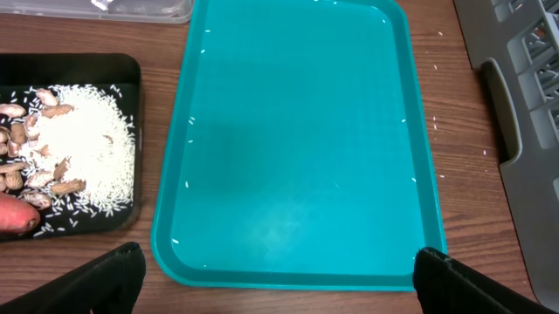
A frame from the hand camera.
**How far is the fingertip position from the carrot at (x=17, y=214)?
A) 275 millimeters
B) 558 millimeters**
A

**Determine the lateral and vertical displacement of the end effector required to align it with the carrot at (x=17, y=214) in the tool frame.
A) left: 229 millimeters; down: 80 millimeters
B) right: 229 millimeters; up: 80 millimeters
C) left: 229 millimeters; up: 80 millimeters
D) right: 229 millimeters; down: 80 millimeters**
A

